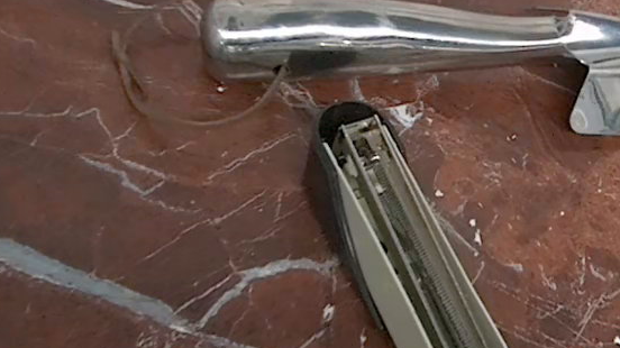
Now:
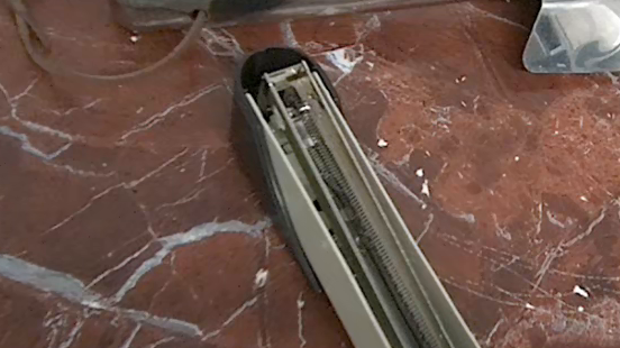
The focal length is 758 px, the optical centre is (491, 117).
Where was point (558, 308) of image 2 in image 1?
out of view
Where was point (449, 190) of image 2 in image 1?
[499, 240]
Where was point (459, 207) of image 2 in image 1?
[509, 256]
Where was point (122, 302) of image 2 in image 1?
[206, 328]
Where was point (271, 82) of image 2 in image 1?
[346, 133]
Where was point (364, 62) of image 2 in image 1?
[424, 118]
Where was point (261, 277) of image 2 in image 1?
[328, 312]
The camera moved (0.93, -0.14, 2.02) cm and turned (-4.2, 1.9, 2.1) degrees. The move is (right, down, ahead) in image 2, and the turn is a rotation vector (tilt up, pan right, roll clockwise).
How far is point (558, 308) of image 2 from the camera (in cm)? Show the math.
In image 1: out of view, so can't triangulate
Depth by eye ≈ 24.6 cm
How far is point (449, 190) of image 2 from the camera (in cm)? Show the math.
In image 1: (499, 240)
Lens distortion: small, but non-square pixels can throw off triangulation
Depth by eye ≈ 25.3 cm
